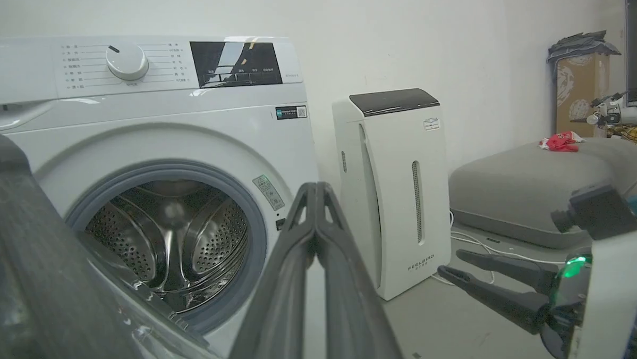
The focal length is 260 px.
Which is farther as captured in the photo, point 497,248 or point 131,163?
point 497,248

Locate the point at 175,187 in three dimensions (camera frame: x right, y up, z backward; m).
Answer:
(-0.414, -0.023, -0.751)

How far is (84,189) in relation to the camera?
0.39 meters

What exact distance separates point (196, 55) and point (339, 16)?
0.81 meters

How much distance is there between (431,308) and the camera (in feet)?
2.94

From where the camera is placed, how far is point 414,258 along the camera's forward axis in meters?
0.98

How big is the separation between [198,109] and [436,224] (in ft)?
3.01

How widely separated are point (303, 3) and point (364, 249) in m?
0.95

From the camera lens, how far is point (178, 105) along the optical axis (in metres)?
0.43

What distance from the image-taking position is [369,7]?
108.6 centimetres

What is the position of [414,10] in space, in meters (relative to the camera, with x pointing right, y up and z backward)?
(0.453, 0.798, -1.189)

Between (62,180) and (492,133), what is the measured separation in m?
1.89

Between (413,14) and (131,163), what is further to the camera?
(413,14)

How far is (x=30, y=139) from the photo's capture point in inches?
13.51

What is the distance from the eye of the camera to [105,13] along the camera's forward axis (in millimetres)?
711

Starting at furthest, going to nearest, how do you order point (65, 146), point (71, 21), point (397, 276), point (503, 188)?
point (503, 188) > point (397, 276) > point (71, 21) > point (65, 146)

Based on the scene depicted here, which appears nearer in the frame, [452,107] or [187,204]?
[187,204]

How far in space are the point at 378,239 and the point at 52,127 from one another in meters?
0.87

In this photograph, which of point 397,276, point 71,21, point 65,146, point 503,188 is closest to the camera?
point 65,146

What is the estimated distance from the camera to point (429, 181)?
3.177 ft

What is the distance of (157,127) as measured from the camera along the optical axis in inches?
16.60

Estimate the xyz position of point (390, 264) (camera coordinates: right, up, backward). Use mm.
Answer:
(253, -302, -924)

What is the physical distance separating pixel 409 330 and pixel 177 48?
3.157 ft
